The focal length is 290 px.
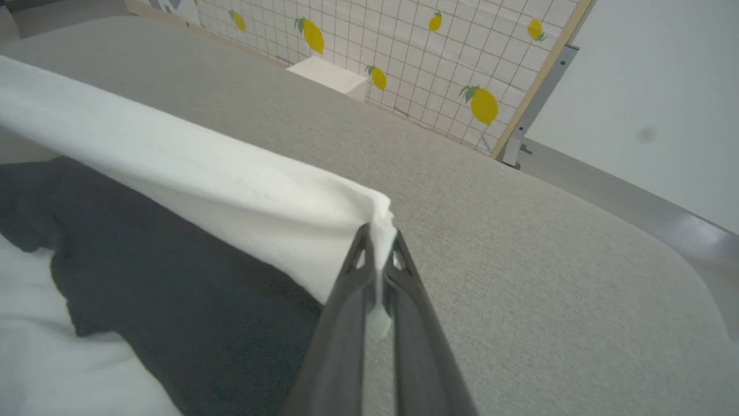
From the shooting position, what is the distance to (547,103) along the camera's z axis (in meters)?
0.874

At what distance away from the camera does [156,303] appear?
0.192m

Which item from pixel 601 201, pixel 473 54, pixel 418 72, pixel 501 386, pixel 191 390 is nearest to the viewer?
pixel 191 390

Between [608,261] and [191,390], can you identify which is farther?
[608,261]

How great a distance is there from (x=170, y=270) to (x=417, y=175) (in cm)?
25.1

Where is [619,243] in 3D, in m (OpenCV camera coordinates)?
(0.289, 0.042, 0.319)

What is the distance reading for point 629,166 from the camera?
87.0cm

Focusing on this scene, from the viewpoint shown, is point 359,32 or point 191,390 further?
point 359,32

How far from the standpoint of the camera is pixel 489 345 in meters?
0.212

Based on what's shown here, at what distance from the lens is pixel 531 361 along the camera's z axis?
209mm

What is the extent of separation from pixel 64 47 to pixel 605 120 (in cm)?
125.2

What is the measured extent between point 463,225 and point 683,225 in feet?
3.699

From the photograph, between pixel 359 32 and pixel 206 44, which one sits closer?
pixel 206 44

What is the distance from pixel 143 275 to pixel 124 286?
1.3cm

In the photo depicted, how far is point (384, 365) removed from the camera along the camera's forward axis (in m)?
0.186

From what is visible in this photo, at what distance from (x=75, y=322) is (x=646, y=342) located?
17.58 inches

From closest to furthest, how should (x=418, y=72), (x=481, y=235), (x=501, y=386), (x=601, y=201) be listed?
1. (x=501, y=386)
2. (x=481, y=235)
3. (x=418, y=72)
4. (x=601, y=201)

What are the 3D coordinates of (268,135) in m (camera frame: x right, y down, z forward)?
(-0.116, -0.082, 0.328)

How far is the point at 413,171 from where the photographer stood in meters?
0.334

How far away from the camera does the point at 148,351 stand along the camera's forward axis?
17.4 centimetres

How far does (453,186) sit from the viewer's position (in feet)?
1.079

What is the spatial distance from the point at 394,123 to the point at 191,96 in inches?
10.60

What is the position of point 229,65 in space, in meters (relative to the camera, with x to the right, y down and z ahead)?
(-0.214, -0.218, 0.431)
